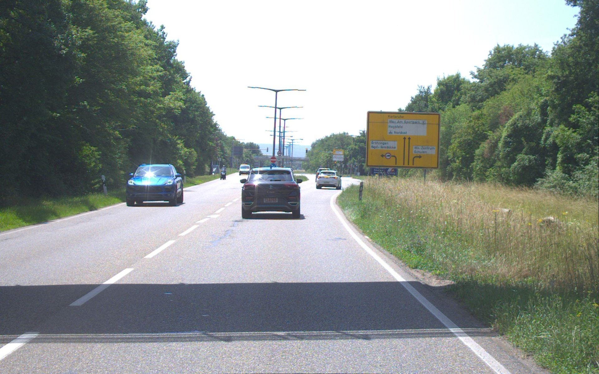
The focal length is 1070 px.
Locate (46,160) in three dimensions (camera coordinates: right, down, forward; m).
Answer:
(-11.28, -1.03, 48.02)

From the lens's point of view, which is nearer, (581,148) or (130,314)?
(130,314)

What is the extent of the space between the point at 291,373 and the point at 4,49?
116ft

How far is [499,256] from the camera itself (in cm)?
1735

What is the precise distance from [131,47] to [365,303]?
3971 cm

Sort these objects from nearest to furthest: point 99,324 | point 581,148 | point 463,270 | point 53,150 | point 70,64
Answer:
1. point 99,324
2. point 463,270
3. point 70,64
4. point 53,150
5. point 581,148

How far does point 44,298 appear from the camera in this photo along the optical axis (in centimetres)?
1209

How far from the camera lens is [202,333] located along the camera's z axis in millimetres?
9771

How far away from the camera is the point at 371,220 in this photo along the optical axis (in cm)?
2897

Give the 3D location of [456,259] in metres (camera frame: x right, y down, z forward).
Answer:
(2.60, 1.24, 17.42)

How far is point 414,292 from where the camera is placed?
42.8 feet

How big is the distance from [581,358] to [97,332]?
4269 millimetres

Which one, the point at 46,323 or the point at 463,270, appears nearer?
the point at 46,323

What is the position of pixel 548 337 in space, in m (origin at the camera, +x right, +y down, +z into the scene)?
(2.05, 1.26, 8.76)

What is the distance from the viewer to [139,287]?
13244 millimetres

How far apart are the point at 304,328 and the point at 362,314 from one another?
3.89 ft

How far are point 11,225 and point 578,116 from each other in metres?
52.4

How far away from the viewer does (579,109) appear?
71.2 m

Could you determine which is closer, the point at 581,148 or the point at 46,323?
the point at 46,323

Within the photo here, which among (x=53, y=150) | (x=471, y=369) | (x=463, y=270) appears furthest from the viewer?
(x=53, y=150)

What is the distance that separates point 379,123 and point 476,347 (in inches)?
2006

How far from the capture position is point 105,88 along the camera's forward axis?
166 feet

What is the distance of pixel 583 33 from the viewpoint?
70.6 meters
